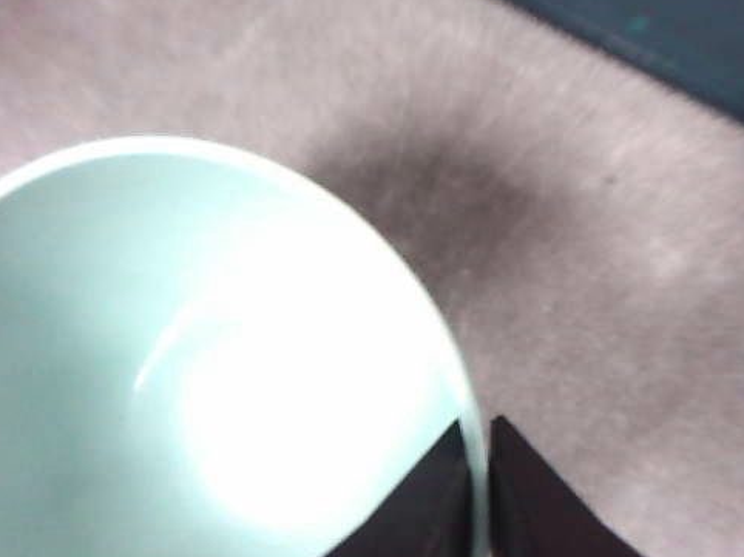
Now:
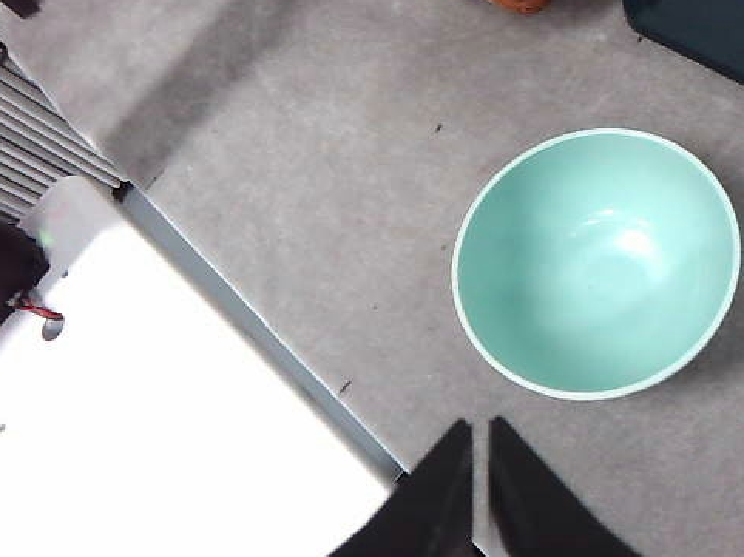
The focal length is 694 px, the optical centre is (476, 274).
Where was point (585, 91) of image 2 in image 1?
[218, 18]
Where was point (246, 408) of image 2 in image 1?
out of view
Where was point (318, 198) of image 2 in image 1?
out of view
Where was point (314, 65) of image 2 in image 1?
out of view
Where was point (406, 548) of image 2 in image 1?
on the gripper
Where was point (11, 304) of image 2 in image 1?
out of view
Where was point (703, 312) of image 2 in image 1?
hidden
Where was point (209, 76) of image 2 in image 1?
out of view
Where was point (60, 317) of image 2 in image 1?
out of view
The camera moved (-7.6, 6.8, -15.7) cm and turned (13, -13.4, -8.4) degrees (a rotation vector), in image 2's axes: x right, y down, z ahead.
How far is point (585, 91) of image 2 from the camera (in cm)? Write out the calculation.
In image 1: (218, 18)
Lens distortion: small
With the camera's turn undone = (218, 18) rotated by (-13, 13.4, 8.4) degrees = (425, 174)
Parallax in x = 425 - 585 = -160 px
Pixels from centre = 425 - 476 = -51 px
Depth = (focal length * move right - pixels from centre * move ahead) / parallax = (694 * (-7.6) - (-51) * (-15.7)) / (-160) = (-5274.4 - 800.7) / (-160) = -6075.1 / (-160) = 38.0 cm
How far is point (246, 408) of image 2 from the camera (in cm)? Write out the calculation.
In image 1: out of view, so can't triangulate
Depth: about 39.0 cm
